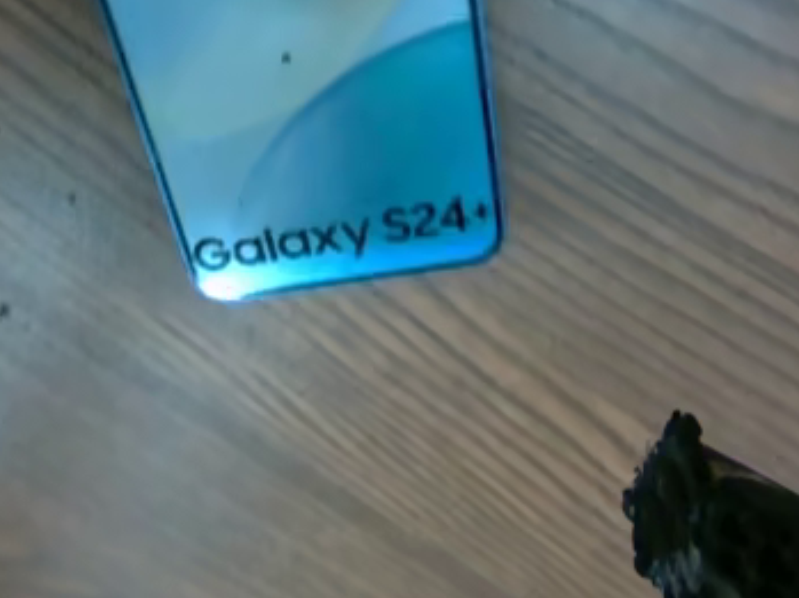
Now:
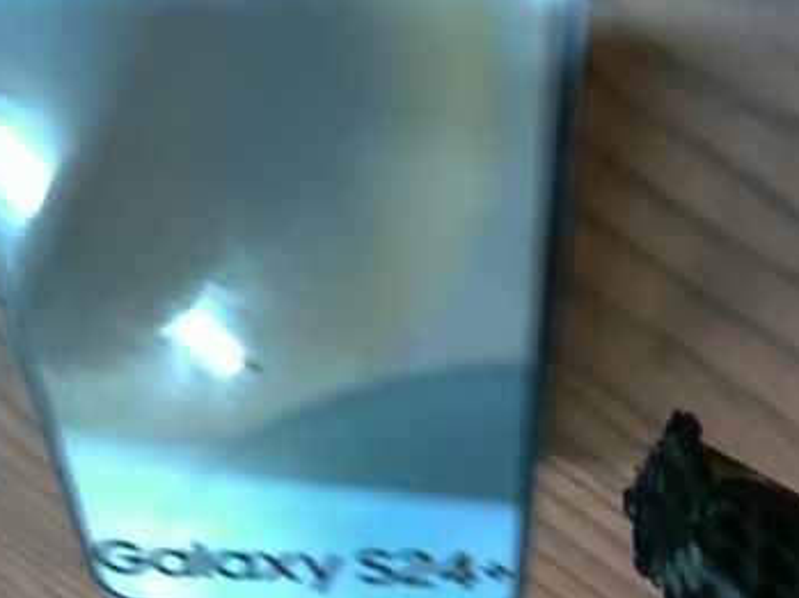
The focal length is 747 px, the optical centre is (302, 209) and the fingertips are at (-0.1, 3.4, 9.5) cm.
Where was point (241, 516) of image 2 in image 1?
[292, 198]
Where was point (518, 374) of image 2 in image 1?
[467, 29]
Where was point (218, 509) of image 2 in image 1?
[276, 196]
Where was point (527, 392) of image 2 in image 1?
[474, 40]
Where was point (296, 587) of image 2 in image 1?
[339, 256]
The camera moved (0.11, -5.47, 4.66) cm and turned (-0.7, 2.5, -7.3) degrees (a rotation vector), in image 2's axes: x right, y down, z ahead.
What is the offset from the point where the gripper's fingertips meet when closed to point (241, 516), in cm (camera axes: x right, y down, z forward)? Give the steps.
Same point in image 1: (292, 198)
Lens distortion: small
With the camera's turn undone = (292, 198) rotated by (0.7, -2.5, 7.3) degrees = (262, 186)
Shift in y = 186 − 516 = -330 px
Pixels from centre = 186 − 209 = -23 px
Depth = (focal length × move down − pixels from centre × move ahead) ÷ shift = (747 × (-5.47) − (-23) × 4.66) ÷ (-330) = (-4086.09 − (-107.18)) ÷ (-330) = -3978.91 ÷ (-330) = 12.1 cm
Right of the camera = (x − centre x) × depth ÷ focal length = (241 − 302) × 12.1 ÷ 747 = -1.0 cm
Down from the camera = (y − centre y) × depth ÷ focal length = (516 − 209) × 12.1 ÷ 747 = 5.0 cm
From the fingertips = (right, down, depth) − fingertips = (-1.0, 5.0, 12.1) − (-0.1, 3.4, 9.5) = (-0.9, 1.6, 2.6) cm
Between the fingers? no
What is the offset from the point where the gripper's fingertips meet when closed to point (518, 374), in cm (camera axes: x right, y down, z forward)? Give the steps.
Same point in image 1: (467, 29)
Lens distortion: small
With the camera's turn undone = (467, 29) rotated by (0.7, -2.5, 7.3) degrees = (456, 41)
Shift in y = 41 − 374 = -333 px
Pixels from centre = 41 − 209 = -168 px
Depth = (focal length × move down − pixels from centre × move ahead) ÷ shift = (747 × (-5.47) − (-168) × 4.66) ÷ (-333) = (-4086.09 − (-782.88)) ÷ (-333) = -3303.21 ÷ (-333) = 9.9 cm
Right of the camera = (x − centre x) × depth ÷ focal length = (518 − 302) × 9.9 ÷ 747 = 2.9 cm
Down from the camera = (y − centre y) × depth ÷ focal length = (374 − 209) × 9.9 ÷ 747 = 2.2 cm
From the fingertips = (right, down, depth) − fingertips = (2.9, 2.2, 9.9) − (-0.1, 3.4, 9.5) = (3.0, -1.2, 0.4) cm
Between the fingers? maybe
